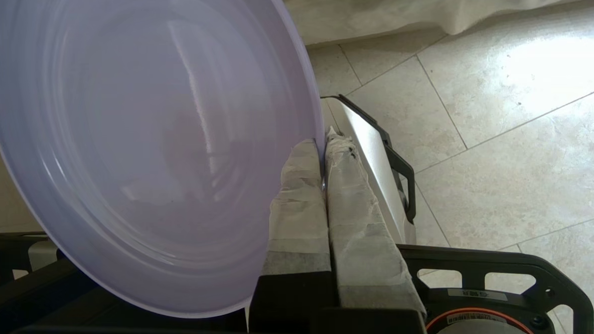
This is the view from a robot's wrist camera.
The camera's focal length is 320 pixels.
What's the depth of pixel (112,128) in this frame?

Around 194 millimeters.

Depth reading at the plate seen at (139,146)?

Around 196 millimeters.

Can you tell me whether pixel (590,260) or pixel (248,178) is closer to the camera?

Pixel (248,178).

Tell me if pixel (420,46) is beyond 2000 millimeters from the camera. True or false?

False.

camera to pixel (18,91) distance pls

Around 174 millimeters.

